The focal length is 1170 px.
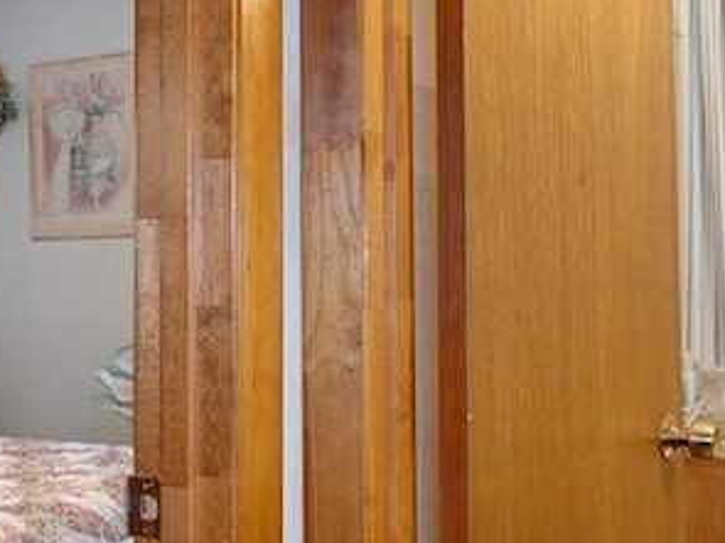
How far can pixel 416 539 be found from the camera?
1136 mm

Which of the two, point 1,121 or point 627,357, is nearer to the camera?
point 627,357

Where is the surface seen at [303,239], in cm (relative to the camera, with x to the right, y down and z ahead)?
(-5, -3, 107)

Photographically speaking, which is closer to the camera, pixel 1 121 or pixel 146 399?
pixel 146 399

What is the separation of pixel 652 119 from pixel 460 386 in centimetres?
72

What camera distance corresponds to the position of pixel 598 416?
4.66ft

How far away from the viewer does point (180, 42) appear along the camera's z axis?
1.01m

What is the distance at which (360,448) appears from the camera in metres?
1.06

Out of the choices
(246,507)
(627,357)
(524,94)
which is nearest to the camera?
(246,507)

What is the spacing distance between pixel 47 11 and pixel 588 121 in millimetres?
3377

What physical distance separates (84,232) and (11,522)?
2137 millimetres

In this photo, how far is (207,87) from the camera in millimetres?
1008

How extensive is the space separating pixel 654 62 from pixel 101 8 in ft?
9.78

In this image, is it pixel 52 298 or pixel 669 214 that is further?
pixel 52 298

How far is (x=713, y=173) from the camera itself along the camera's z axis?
9.52 ft

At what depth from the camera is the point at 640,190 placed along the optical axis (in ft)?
5.27

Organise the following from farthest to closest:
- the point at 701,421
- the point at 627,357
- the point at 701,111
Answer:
1. the point at 701,111
2. the point at 701,421
3. the point at 627,357

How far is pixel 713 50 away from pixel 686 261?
518 mm

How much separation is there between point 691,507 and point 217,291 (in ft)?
4.81

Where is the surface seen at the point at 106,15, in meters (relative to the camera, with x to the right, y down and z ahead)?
(-0.94, -0.94, 4.23)

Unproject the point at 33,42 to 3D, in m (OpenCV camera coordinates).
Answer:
(-1.26, -0.87, 4.38)

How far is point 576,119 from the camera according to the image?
1.38 meters

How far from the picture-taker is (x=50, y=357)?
433 centimetres
